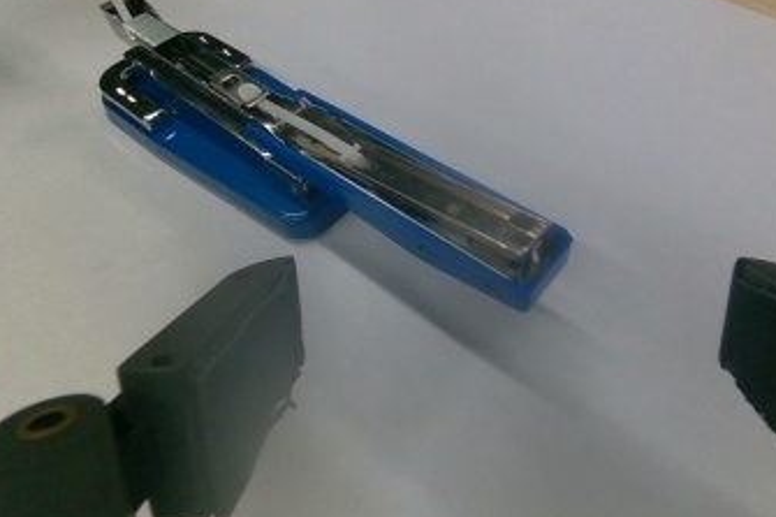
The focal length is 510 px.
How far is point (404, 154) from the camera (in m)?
0.157
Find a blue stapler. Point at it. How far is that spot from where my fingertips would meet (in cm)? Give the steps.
Where the fingertips would meet: pixel (504, 276), depth ≈ 11.2 cm
Blue stapler: pixel (304, 165), depth ≈ 16.5 cm
Forward = object depth - fingertip depth = 16.5 - 11.2 = 5.3 cm
Right of the fingertips ≈ -6.1 cm
Down from the fingertips ≈ -3.3 cm
Distance = √(forward² + right² + down²) = √(5.3² + (-6.1)² + (-3.3)²) = 8.7 cm
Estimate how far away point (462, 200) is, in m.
0.143
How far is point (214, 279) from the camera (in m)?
0.171
